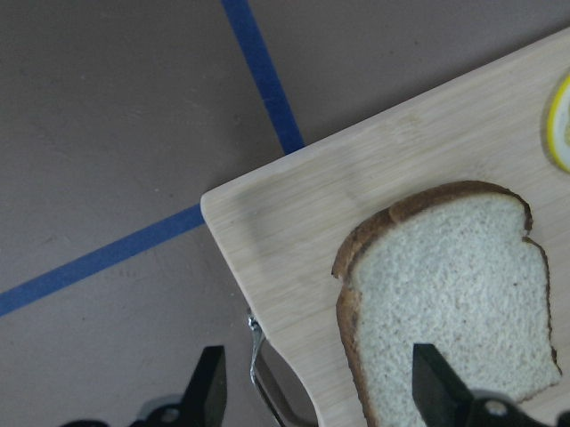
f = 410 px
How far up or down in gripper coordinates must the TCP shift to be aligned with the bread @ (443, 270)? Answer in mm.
28 millimeters up
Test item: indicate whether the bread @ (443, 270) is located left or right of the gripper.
right
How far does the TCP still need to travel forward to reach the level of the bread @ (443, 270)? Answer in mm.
around 34 millimeters
